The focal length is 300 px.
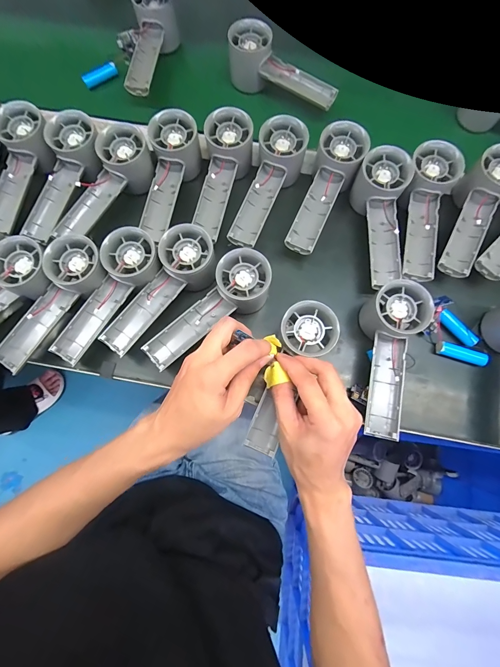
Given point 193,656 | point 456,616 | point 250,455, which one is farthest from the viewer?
point 456,616

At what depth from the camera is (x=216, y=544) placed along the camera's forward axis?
37.9 cm

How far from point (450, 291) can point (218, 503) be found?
1.354 feet

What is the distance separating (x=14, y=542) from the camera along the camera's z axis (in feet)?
0.86

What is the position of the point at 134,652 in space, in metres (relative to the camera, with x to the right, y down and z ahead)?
(-0.088, 0.243, 0.228)

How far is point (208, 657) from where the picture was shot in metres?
0.24

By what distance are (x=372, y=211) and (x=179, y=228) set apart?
22.9 cm

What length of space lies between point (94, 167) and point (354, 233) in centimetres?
32.6

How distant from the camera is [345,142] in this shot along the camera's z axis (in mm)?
354

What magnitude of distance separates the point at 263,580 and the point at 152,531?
0.523 ft

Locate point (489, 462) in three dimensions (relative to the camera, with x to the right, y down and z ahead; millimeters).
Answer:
(601, 323, 751)

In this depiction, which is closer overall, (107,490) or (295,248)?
(107,490)

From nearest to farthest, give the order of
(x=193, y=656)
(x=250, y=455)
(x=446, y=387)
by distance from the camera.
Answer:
(x=193, y=656)
(x=446, y=387)
(x=250, y=455)

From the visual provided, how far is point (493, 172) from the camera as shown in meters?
0.35

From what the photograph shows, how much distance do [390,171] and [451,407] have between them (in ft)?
0.90

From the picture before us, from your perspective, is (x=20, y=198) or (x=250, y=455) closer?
(x=20, y=198)

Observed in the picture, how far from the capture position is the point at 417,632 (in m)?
0.63

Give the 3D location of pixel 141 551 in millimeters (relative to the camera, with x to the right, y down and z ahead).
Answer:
(-116, 232, 318)

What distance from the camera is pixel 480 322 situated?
1.149 ft

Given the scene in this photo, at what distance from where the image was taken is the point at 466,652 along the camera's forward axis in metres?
0.59

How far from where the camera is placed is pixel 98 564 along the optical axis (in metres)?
0.28

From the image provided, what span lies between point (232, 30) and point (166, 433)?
0.50m
